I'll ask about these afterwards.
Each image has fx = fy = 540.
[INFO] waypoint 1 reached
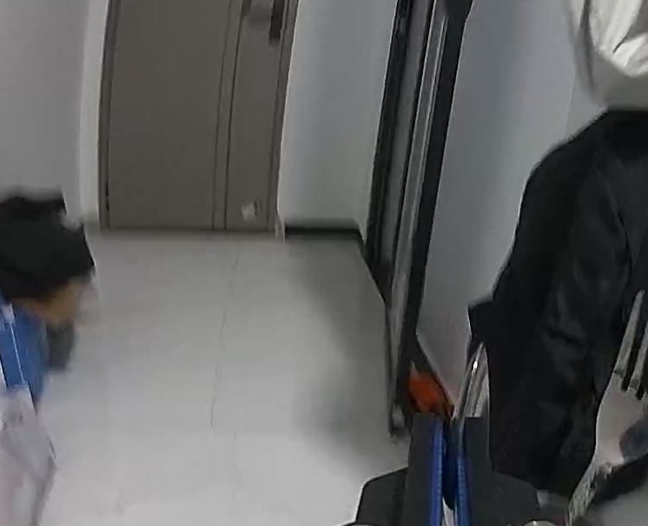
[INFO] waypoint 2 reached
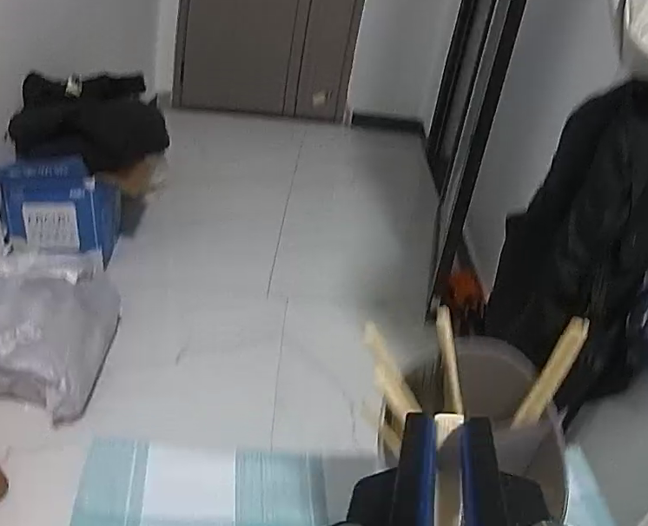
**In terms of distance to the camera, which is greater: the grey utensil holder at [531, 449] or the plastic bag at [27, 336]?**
the plastic bag

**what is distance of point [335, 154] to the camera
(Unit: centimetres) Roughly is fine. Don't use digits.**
two hundred twenty centimetres

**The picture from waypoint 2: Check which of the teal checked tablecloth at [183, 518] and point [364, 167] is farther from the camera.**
point [364, 167]

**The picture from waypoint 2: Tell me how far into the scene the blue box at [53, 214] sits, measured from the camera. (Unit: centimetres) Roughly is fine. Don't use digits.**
one hundred twenty-three centimetres

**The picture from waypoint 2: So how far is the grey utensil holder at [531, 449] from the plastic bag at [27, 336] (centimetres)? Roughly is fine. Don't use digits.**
ninety-four centimetres

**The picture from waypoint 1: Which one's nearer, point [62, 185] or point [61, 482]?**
point [61, 482]

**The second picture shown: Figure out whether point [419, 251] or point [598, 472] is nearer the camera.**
point [598, 472]

